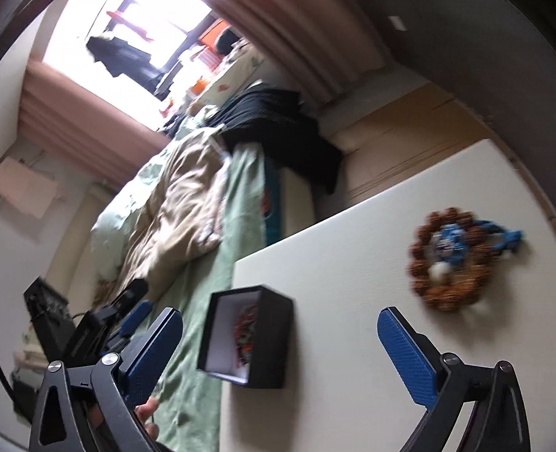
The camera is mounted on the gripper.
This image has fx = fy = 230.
the point at (292, 340) camera range:
9.8 inches
the point at (276, 187) depth from viewpoint:
29.4 inches
depth at the point at (358, 433):
5.4 inches
distance from camera to the point at (181, 212):
23.2 inches
true distance the point at (292, 340) to the point at (276, 187):
22.0 inches
the point at (181, 212) to the point at (96, 181) straight line:
82.8 inches
nearer to lens (the point at (96, 181) / the point at (104, 263)):
the point at (104, 263)
the point at (130, 292) camera depth:
6.8 inches
